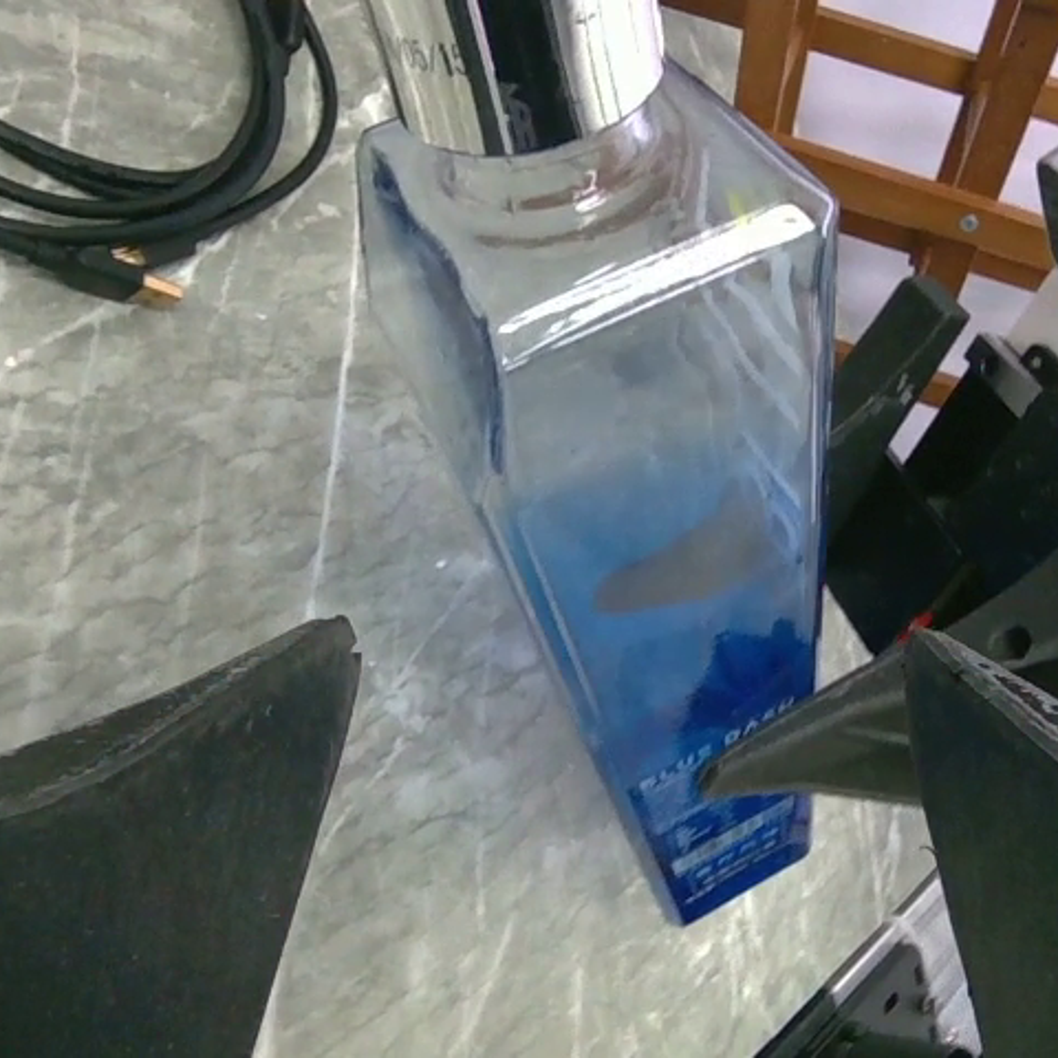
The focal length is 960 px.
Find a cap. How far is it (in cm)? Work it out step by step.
Pixel: (521, 76)
Edge pixels: (391, 78), (660, 78)
Size in the image = 660 - 391 = 269 px
Physical size ≈ 3.2 cm
Distance = focal length * physical size / size in the image = 960 * 3.2 / 269 = 11.4 cm
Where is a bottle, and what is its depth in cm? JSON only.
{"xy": [600, 232], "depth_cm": 12.1}
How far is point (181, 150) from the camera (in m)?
0.310
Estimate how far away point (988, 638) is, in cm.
22.1
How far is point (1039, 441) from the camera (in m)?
0.242
